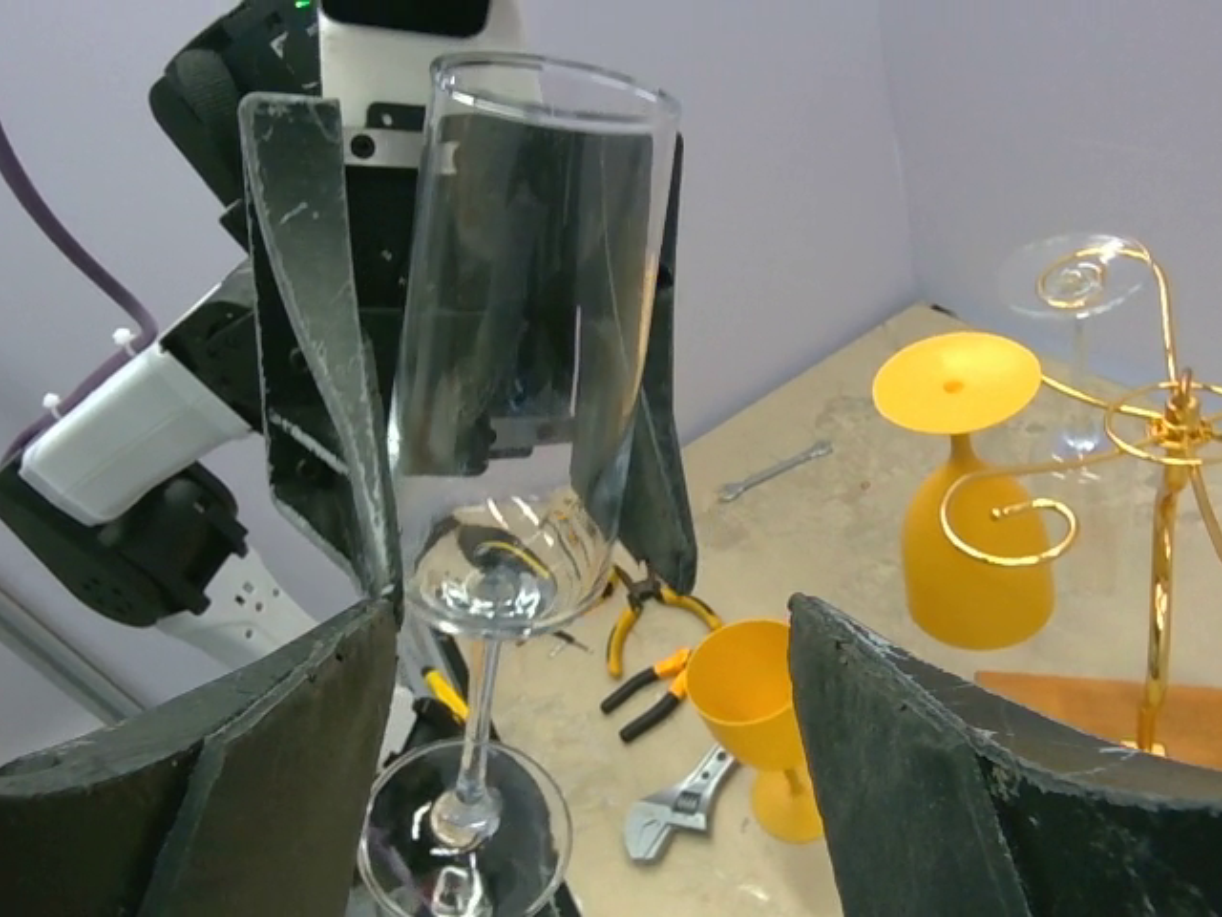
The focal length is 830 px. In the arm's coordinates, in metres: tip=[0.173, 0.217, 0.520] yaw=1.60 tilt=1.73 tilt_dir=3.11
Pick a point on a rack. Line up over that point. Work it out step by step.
Rack: pixel (1179, 440)
Spot straight below the gripper: below the picture
Error right in the picture ~ 0.207 m
Error up in the picture ~ 0.193 m
Picture right, in the arm's axes = (cos(yaw), sin(yaw)) = (cos(1.60), sin(1.60)) = (-0.029, 1.000)
Picture up, in the arm's axes = (-sin(yaw), cos(yaw)) = (-1.000, -0.029)
Move = error right * picture right + error up * picture up = 0.207 * (-0.029, 1.000) + 0.193 * (-1.000, -0.029) = (-0.199, 0.201) m
Goal = tip + move = (0.173, 0.217) + (-0.199, 0.201) = (-0.026, 0.418) m
Length of the move = sqrt((-0.199)**2 + 0.201**2) = 0.283 m
Lined up before the move (within 0.02 m)? 0.283 >= 0.02, so no
